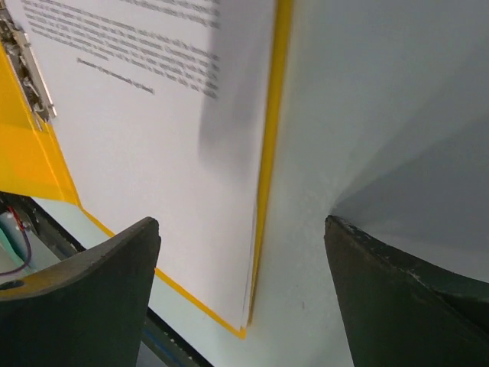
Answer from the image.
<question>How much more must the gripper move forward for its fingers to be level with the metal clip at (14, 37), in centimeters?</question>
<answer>15 cm</answer>
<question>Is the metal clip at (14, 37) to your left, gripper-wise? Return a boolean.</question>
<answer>True</answer>
